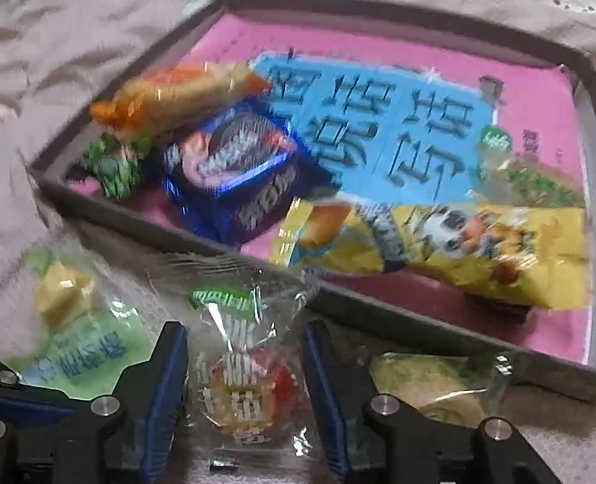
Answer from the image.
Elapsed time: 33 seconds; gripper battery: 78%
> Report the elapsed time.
The elapsed time is 33 seconds.
> Give me the range from the camera to the spot at <95, 69>. Report lengths in cm.
28.4 cm
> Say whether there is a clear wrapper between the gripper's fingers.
Yes, a clear wrapper is between the gripper's fingers.
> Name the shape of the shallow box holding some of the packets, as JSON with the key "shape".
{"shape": "rectangular"}
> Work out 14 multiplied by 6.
It is 84.
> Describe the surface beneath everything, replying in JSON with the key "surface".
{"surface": "light pinkish, wrinkled cloth"}
> Distance of the orange packet at <176, 95> from the lens? Report lengths in cm.
16.9 cm
> What distance separates the spot at <532, 228> from the camera? Report lengths in cm.
10.5 cm
